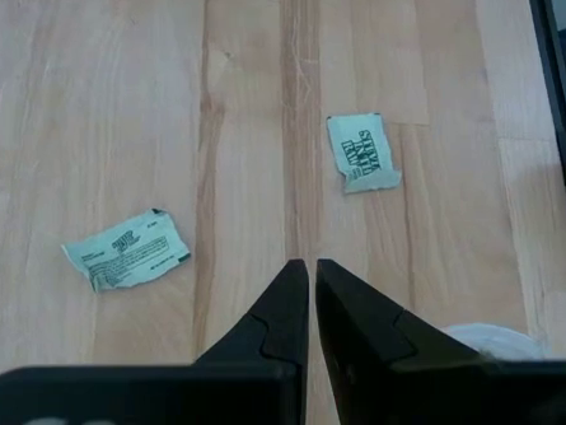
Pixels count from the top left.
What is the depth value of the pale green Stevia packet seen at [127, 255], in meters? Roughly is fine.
~0.20 m

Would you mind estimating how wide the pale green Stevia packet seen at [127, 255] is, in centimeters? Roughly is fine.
~3 cm

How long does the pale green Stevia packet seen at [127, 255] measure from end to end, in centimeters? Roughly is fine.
~5 cm

